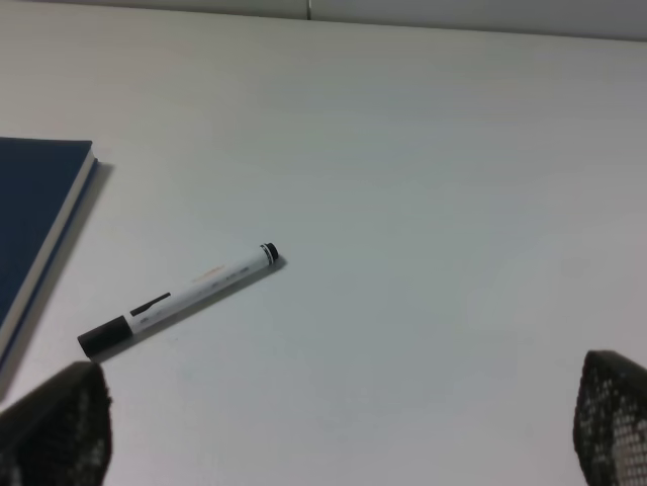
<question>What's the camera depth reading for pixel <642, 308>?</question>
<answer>approx. 42.0 cm</answer>
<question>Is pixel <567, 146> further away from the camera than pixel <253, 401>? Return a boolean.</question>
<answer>true</answer>
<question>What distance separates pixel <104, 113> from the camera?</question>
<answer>approx. 55.8 cm</answer>
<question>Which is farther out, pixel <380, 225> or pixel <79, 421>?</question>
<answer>pixel <380, 225></answer>
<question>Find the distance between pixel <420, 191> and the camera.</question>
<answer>approx. 49.2 cm</answer>
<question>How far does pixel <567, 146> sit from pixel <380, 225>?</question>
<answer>approx. 19.1 cm</answer>
